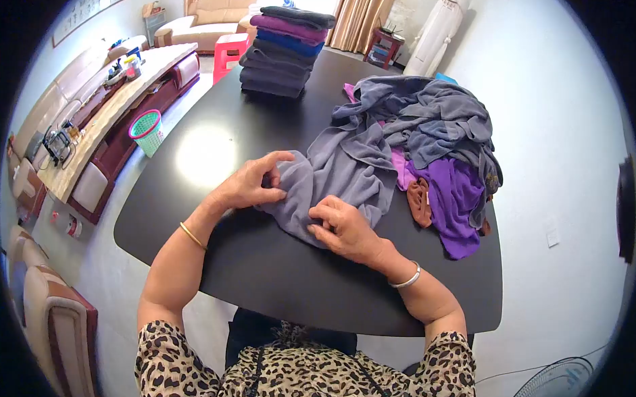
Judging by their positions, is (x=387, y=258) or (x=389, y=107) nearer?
(x=387, y=258)

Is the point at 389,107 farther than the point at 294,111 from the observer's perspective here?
No

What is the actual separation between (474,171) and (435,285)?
295mm

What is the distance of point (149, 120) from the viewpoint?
3.364 feet

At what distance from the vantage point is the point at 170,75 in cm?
116.4

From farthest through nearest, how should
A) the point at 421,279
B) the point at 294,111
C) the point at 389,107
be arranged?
the point at 294,111 → the point at 389,107 → the point at 421,279

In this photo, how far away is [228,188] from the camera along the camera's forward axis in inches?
11.19

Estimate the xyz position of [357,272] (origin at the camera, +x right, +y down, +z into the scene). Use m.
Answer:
(0.069, 0.128, 0.338)

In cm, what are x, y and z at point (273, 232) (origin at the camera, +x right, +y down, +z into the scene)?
(-7.7, 6.0, 35.4)

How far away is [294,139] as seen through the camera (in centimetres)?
76.5

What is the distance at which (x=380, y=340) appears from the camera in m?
0.829

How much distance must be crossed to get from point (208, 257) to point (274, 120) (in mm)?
538

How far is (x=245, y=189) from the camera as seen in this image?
0.950 feet

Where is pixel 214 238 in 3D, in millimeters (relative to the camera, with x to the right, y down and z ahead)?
(-184, 70, 329)

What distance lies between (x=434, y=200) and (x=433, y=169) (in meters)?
0.071

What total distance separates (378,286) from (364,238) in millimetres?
108

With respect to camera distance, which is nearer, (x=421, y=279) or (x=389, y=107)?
(x=421, y=279)

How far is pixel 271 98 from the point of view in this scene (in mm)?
633

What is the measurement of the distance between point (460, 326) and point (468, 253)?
22.4 centimetres

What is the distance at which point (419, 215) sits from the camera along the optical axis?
0.414 m

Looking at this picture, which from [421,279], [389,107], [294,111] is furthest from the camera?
[294,111]

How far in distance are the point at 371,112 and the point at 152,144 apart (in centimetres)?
133.9

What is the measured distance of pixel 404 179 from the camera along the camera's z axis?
0.460m
